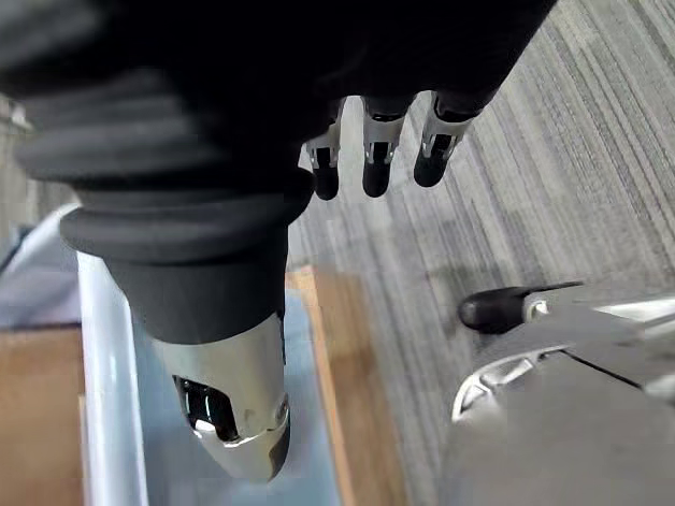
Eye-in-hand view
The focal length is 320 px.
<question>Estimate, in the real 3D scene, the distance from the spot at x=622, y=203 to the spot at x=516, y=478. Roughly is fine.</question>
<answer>Approximately 22 inches.</answer>
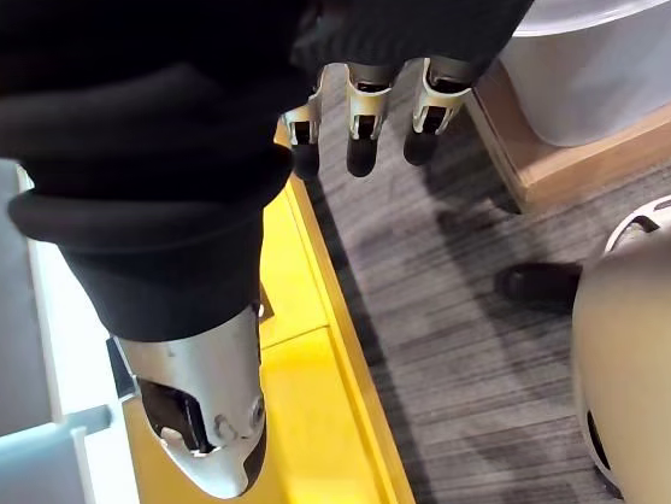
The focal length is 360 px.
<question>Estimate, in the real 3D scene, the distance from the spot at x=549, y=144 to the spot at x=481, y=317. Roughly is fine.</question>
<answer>Approximately 11 inches.</answer>
